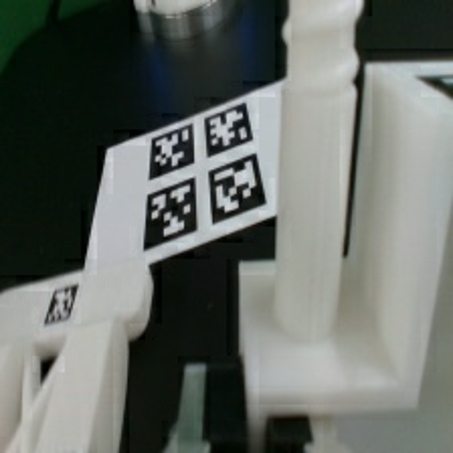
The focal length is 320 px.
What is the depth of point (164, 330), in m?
0.230
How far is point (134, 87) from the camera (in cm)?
43.6
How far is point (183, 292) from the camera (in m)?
0.244
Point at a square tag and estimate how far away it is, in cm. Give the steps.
Location: (237, 187)
Endpoints: (211, 196), (261, 180)
Size in the image = sqrt((261 - 211)^2 + (196 - 180)^2) = 52 px
Actual size ≈ 4.6 cm
Depth = focal length * actual size / size in the image = 320 * 4.6 / 52 = 28.3 cm
